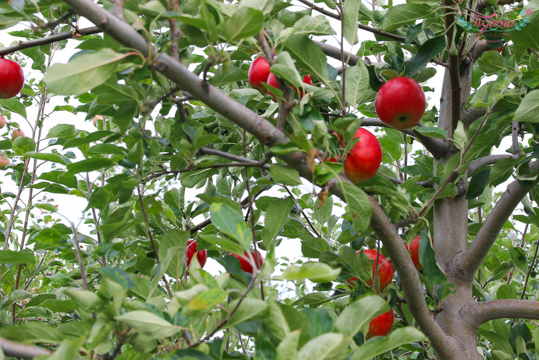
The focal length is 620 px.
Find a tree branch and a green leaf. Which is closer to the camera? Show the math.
Tree branch: pixel (426, 141), depth ≈ 99.1 cm
Green leaf: pixel (82, 72), depth ≈ 65.0 cm
Comparison: 65.0 < 99.1
Answer: green leaf
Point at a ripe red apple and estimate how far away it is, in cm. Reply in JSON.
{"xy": [363, 157], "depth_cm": 79.4}
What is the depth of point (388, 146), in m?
1.240
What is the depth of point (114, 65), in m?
0.664
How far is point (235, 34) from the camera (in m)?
0.690
